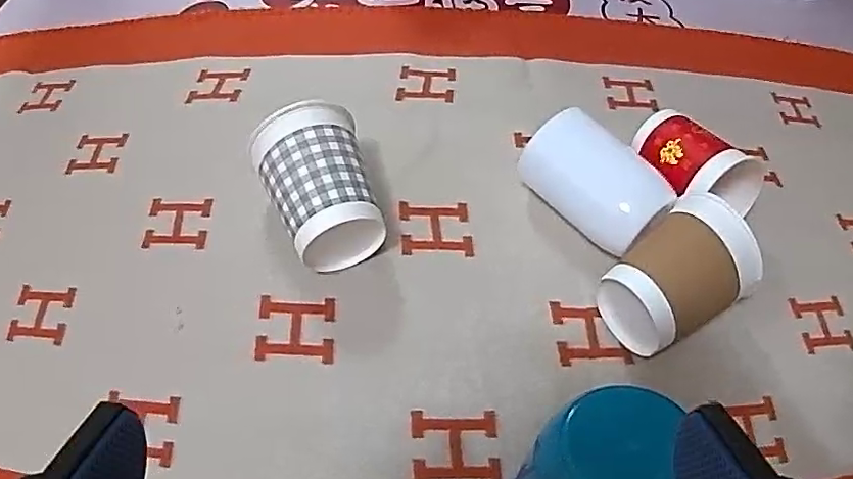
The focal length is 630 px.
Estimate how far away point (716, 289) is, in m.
0.317
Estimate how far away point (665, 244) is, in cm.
32.8
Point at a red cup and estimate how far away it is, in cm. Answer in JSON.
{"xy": [698, 163], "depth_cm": 36.3}
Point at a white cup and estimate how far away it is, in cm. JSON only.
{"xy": [578, 169], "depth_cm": 37.6}
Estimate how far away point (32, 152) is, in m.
0.453
